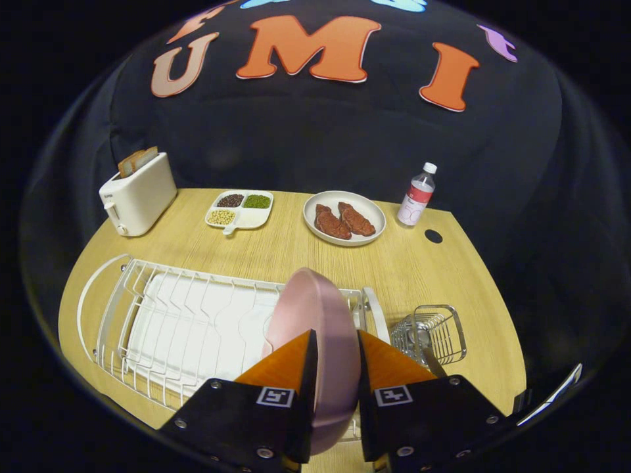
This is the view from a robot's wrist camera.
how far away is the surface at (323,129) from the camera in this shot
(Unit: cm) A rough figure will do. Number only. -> 50
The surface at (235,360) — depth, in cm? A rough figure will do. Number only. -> 23
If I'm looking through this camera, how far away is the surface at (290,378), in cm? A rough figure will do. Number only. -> 8
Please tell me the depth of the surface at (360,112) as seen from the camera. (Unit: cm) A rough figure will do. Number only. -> 45
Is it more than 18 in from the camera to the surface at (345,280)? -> No
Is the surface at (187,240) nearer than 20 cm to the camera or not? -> No
